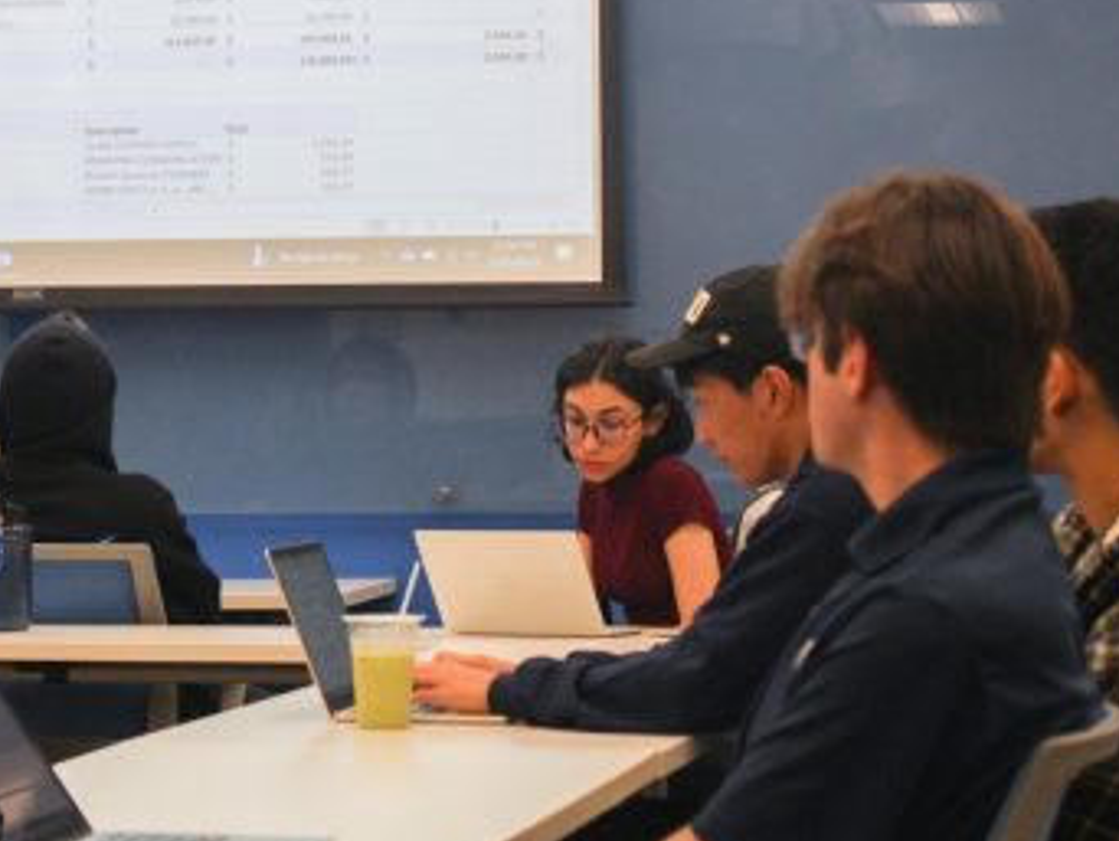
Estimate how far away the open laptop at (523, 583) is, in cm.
410.9
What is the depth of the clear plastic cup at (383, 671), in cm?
313.9
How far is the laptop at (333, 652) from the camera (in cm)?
335.7
